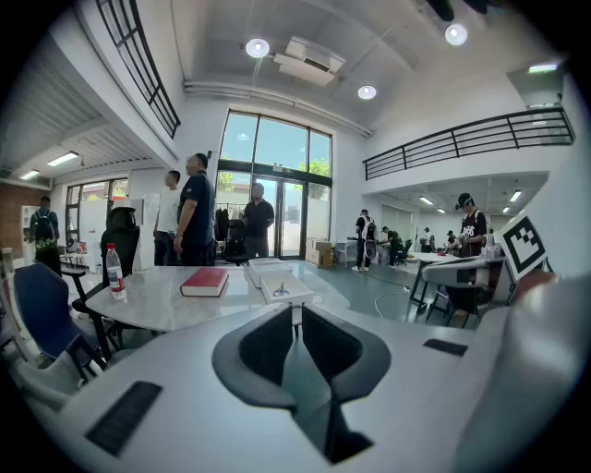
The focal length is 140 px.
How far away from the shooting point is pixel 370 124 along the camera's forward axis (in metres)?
3.85

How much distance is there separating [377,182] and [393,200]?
196.6cm

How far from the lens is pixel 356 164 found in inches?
168.95

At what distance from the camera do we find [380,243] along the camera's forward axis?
4542 mm

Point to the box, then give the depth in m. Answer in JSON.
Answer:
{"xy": [286, 288], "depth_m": 0.647}

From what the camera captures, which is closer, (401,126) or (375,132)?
(401,126)

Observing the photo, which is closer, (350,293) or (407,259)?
(350,293)

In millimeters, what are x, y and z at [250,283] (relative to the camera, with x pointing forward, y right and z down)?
(704, -238, 241)

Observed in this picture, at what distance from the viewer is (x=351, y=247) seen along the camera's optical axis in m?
3.82

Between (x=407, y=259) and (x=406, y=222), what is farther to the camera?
(x=406, y=222)

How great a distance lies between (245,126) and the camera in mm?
3184

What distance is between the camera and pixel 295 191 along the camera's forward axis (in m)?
3.95

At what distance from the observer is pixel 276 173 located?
3.60 m

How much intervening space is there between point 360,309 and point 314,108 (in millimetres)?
5002

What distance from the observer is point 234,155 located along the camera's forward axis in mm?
3183

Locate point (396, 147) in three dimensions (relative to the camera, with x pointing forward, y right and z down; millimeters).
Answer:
(3168, 2959, -2660)

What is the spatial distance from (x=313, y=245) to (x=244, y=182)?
2.46 m

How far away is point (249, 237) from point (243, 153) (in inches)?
103.05
